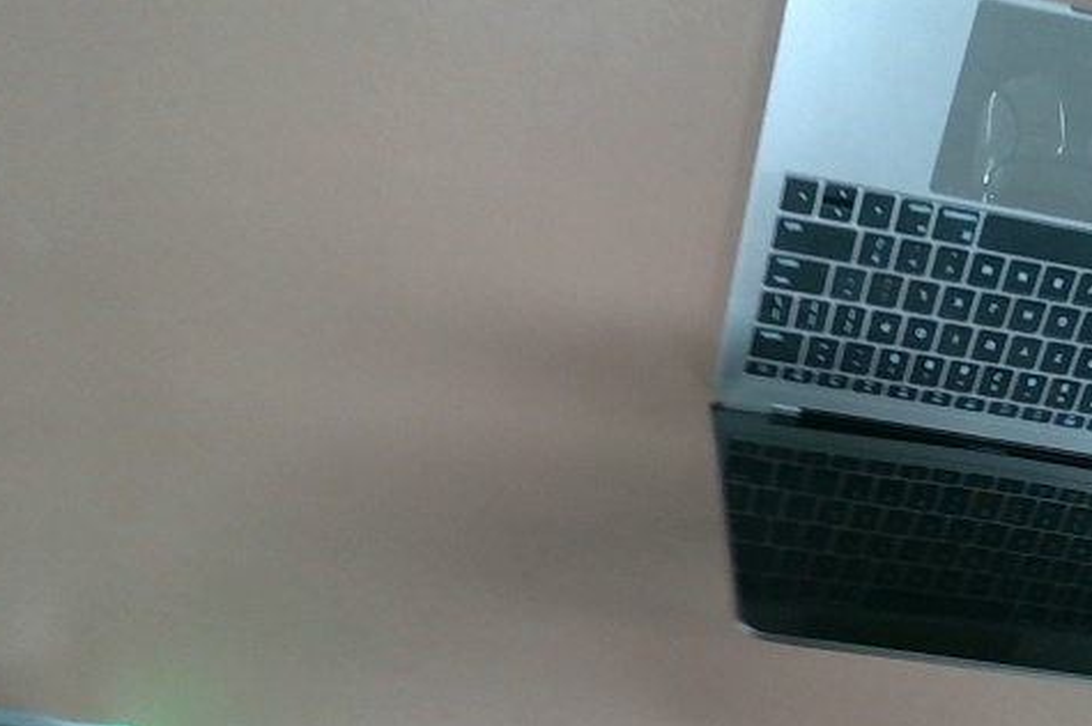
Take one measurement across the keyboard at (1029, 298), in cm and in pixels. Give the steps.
True size ≈ 9.9 cm
Edge pixels: (1008, 417), (1043, 224)
Size in pixels = √((1043 − 1008)² + (417 − 224)²) = 196 px
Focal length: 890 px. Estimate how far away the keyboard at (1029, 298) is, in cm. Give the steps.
Distance = focal length × true size / size in pixels = 890 × 9.9 / 196 = 45.0 cm
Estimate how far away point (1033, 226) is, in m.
0.434
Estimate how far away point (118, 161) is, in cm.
41.5
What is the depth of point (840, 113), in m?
0.411
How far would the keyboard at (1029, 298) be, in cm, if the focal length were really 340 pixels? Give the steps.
Distance = focal length × true size / size in pixels = 340 × 9.9 / 196 = 17.2 cm
